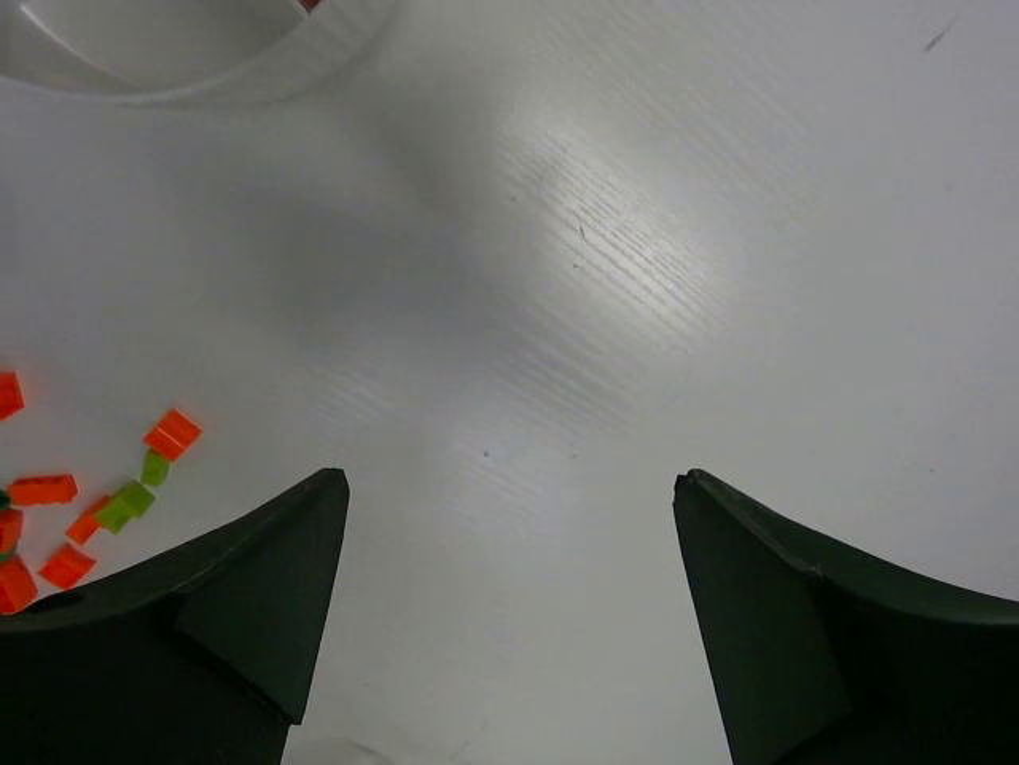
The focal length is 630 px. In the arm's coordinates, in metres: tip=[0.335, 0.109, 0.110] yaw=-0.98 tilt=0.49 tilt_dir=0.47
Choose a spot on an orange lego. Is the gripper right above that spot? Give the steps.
Orange lego: pixel (175, 434)
Where the gripper would land: (491, 332)
Error right in the picture ≈ -0.138 m
Error up in the picture ≈ -0.040 m
Picture right, in the arm's axes = (cos(yaw), sin(yaw)) = (cos(-0.98), sin(-0.98)) = (0.557, -0.830)
Picture up, in the arm's axes = (-sin(yaw), cos(yaw)) = (0.830, 0.557)
Move = error right × picture right + error up × picture up = -0.138 × (0.557, -0.830) + (-0.040) × (0.830, 0.557) = (-0.110, 0.092) m
Goal = tip + move = (0.335, 0.109) + (-0.110, 0.092) = (0.225, 0.201) m
Distance to move = √((-0.110)² + 0.092²) = 0.143 m
Lined up (within 0.02 m)? 0.143 ≥ 0.02, so no
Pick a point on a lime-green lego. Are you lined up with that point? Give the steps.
Lime-green lego: pixel (156, 466)
Where the gripper would land: (491, 332)
Error right in the picture ≈ -0.147 m
Error up in the picture ≈ -0.053 m
Picture right, in the arm's axes = (cos(yaw), sin(yaw)) = (cos(-0.98), sin(-0.98)) = (0.557, -0.830)
Picture up, in the arm's axes = (-sin(yaw), cos(yaw)) = (0.830, 0.557)
Move = error right × picture right + error up × picture up = -0.147 × (0.557, -0.830) + (-0.053) × (0.830, 0.557) = (-0.126, 0.092) m
Goal = tip + move = (0.335, 0.109) + (-0.126, 0.092) = (0.209, 0.201) m
Distance to move = √((-0.126)² + 0.092²) = 0.156 m
Lined up (within 0.02 m)? 0.156 ≥ 0.02, so no
